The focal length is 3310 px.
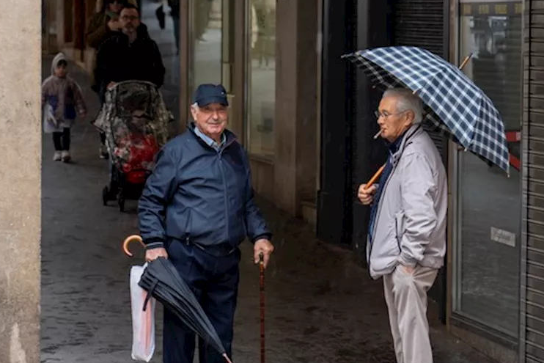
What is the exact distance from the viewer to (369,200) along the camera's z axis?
16902 mm

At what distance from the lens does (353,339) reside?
2129 cm

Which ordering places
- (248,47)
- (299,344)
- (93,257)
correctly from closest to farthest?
1. (299,344)
2. (93,257)
3. (248,47)

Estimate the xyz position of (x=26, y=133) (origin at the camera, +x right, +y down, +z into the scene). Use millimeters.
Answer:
(-1129, -222, 15162)

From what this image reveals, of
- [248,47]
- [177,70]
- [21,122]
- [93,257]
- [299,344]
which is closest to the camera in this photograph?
[21,122]

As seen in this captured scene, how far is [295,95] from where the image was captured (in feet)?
98.0

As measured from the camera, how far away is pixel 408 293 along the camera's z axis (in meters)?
16.2

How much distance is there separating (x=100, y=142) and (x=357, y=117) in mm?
13731

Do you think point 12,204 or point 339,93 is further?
point 339,93

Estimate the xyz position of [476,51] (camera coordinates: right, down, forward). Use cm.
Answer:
(126, -80, 2034)

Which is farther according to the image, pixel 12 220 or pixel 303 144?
pixel 303 144

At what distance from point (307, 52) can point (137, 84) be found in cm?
182

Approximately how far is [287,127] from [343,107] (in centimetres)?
289

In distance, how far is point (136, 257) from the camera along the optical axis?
2698cm

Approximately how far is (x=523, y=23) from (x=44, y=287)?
278 inches

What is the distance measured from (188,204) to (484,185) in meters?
4.22

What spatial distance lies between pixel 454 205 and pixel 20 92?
6.16 metres

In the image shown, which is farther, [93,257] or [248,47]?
[248,47]

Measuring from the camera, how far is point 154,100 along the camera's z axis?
99.9 feet

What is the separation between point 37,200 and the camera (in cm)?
1532

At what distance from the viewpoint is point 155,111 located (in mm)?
30519

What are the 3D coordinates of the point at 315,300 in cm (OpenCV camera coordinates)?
(31, 86, 2387)

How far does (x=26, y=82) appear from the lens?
49.6 ft
